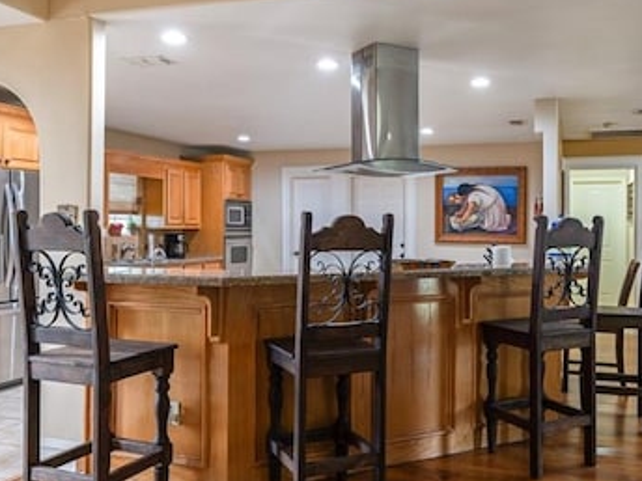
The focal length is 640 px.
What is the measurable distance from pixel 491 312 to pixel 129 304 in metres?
1.90

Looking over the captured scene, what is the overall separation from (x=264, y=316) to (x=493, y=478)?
136 cm

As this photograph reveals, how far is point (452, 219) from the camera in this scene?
7605 mm

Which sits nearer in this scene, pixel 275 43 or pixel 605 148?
pixel 275 43

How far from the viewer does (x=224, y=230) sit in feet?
25.5

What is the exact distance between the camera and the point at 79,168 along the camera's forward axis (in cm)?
325

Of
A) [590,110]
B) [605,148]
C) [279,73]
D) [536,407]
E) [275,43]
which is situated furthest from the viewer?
[605,148]

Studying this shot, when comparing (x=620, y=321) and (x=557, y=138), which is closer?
(x=620, y=321)

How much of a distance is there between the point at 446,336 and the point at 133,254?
422cm

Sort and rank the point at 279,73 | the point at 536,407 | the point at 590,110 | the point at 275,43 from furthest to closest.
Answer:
the point at 590,110
the point at 279,73
the point at 275,43
the point at 536,407

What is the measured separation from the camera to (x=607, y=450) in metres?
3.41

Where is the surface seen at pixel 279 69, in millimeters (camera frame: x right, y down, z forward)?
(-266, -1120, 4234)

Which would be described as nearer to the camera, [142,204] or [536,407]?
[536,407]

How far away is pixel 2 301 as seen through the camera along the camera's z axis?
15.4 feet

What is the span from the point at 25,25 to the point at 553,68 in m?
3.06

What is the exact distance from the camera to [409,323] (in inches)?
130

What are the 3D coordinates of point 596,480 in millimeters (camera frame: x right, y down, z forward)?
(1324, 1151, 3017)

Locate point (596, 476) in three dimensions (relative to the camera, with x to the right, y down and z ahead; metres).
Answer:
(1.34, 1.15, 3.06)

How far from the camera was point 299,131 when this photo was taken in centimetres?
684

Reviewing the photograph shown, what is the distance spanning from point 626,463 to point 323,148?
5574 mm

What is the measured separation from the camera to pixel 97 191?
130 inches

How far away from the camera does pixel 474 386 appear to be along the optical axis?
3503 mm

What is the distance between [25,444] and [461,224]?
576cm
